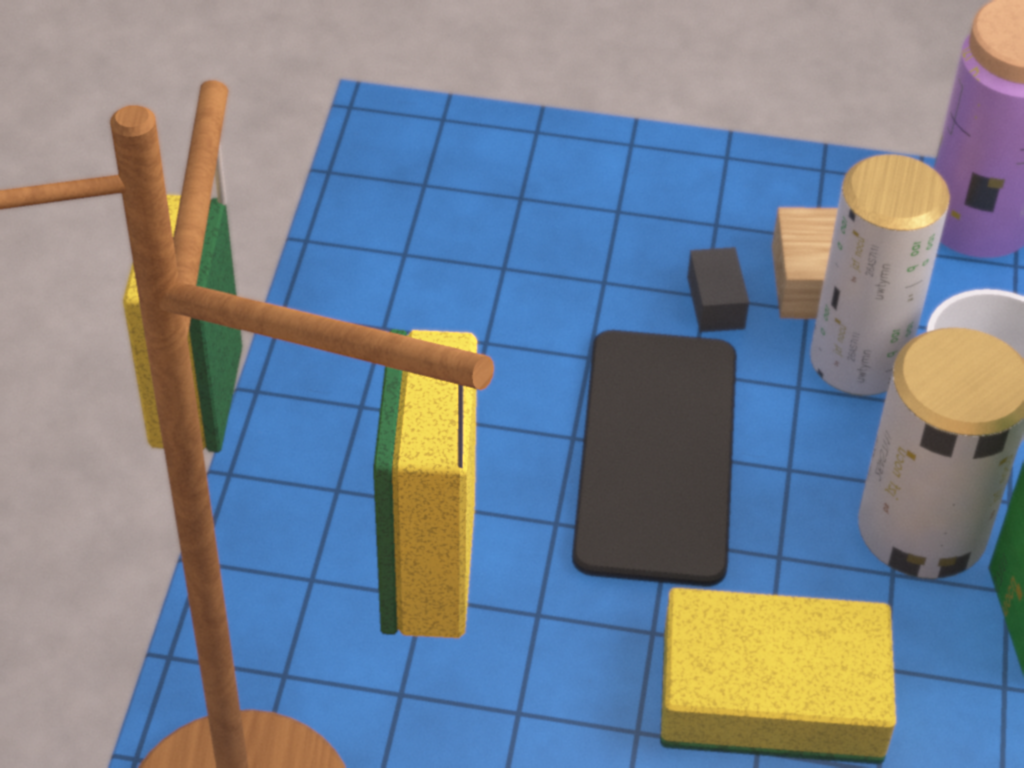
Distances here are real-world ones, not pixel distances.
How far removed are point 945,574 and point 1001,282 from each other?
0.706 ft

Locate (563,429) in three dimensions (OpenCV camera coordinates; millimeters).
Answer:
(27, 24, 1127)

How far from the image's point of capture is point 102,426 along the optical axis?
2.275 m

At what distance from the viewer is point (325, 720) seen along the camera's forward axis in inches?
39.72

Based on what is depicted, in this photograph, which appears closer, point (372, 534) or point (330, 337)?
point (330, 337)

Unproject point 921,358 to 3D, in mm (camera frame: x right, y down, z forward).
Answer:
(192, -12, 1002)

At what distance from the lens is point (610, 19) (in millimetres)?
2724

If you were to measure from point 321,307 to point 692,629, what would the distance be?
0.303 metres

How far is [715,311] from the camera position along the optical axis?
116.1 cm

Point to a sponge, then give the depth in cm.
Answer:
(424, 499), 67.8 cm

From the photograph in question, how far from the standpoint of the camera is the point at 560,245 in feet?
3.983

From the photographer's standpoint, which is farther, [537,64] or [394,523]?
[537,64]

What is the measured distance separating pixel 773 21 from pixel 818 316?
1.661m

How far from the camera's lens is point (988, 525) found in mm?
1048

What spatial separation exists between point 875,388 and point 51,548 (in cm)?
123.8

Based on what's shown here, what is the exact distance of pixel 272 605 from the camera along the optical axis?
1051 mm

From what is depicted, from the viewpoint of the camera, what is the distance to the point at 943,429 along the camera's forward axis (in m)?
0.979

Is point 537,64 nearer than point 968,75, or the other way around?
point 968,75
